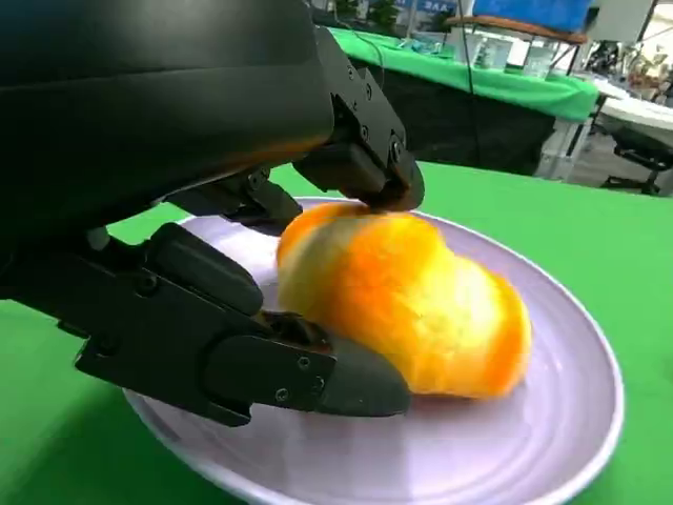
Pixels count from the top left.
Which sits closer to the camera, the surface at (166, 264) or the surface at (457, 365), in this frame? the surface at (166, 264)
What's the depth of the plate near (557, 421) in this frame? approx. 0.149 meters
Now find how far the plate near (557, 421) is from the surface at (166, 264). approx. 0.144 meters
